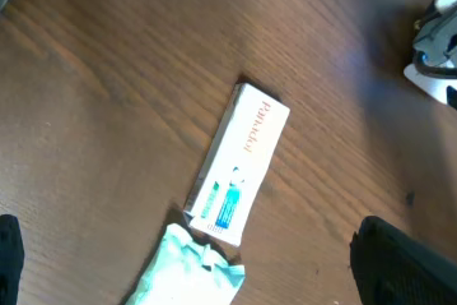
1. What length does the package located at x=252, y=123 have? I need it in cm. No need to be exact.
I'd say 13 centimetres.
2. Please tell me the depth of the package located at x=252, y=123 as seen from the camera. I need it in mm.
The camera is 359 millimetres from the package located at x=252, y=123.
